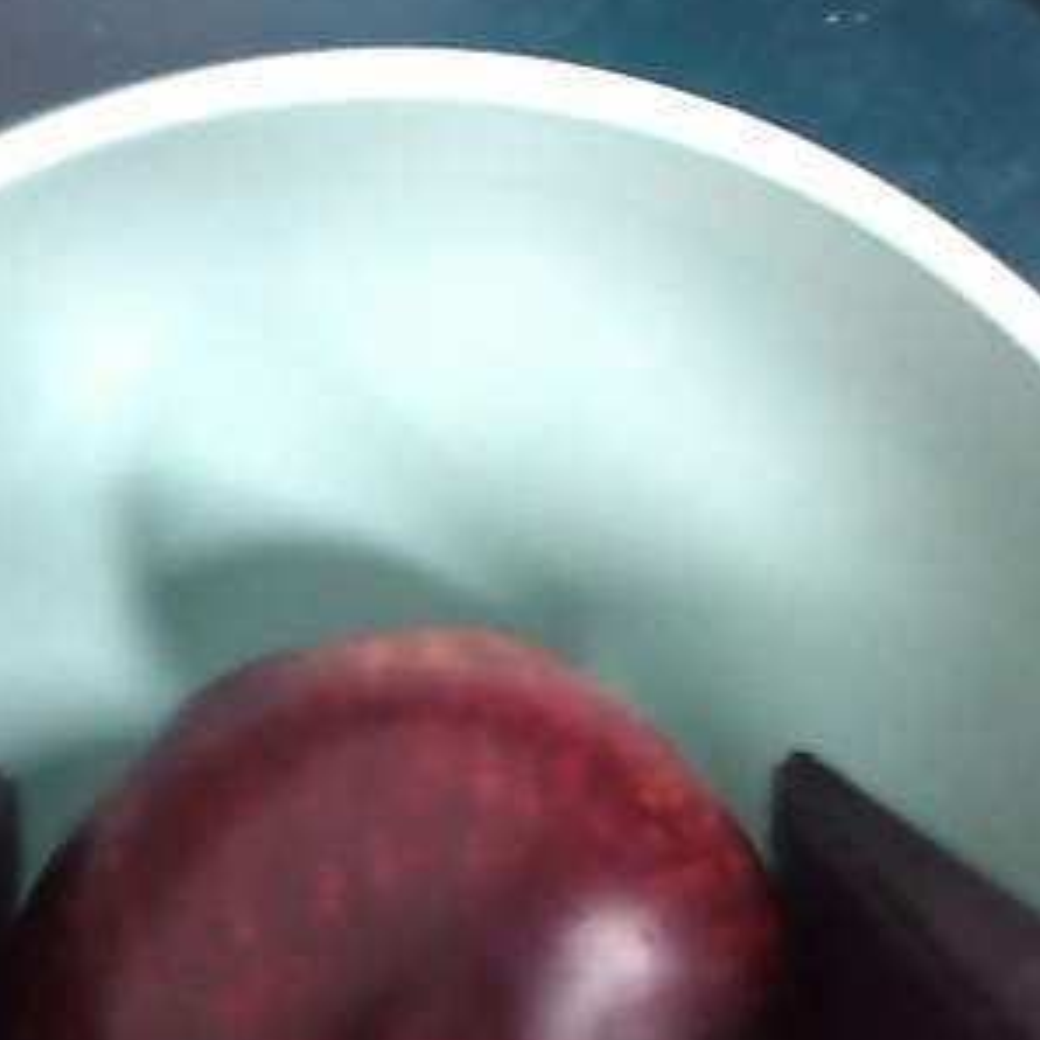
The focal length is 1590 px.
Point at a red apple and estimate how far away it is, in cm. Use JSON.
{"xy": [400, 968], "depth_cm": 9.1}
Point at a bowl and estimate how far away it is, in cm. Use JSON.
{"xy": [215, 369], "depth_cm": 14.6}
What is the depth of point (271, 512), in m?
0.157
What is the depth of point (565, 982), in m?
0.091
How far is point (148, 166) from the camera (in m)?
0.122
